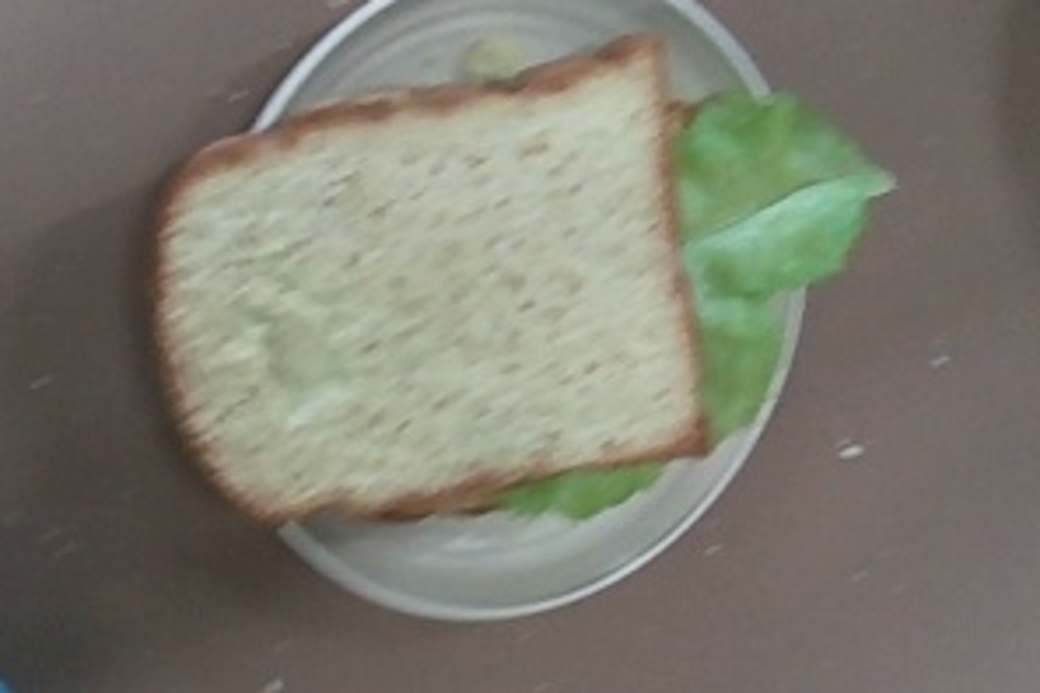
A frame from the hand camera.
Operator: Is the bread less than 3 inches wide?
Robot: no
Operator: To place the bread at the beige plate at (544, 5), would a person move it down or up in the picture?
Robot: up
